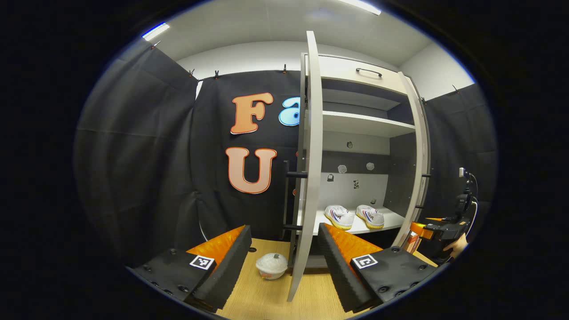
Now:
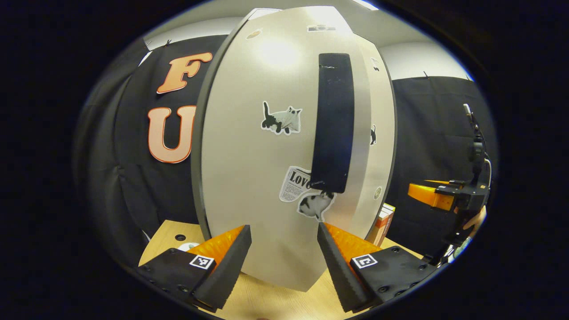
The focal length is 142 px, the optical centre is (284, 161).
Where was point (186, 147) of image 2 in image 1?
[265, 182]
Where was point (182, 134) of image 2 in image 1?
[261, 171]
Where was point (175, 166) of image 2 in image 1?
[254, 196]
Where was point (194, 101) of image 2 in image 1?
[268, 144]
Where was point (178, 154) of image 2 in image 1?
[257, 187]
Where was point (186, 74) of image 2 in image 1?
[254, 116]
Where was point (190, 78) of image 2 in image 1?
[260, 121]
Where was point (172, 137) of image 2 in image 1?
[252, 173]
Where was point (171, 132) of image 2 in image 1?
[251, 169]
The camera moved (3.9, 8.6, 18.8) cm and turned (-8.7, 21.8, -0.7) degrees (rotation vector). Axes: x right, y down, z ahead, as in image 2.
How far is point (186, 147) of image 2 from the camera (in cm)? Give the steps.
Match in image 1: (265, 182)
Lens distortion: too large to triangulate
Estimated depth ≈ 53.2 cm
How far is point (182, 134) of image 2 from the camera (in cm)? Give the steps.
Match in image 1: (261, 171)
Lens distortion: too large to triangulate
Estimated depth ≈ 51.3 cm
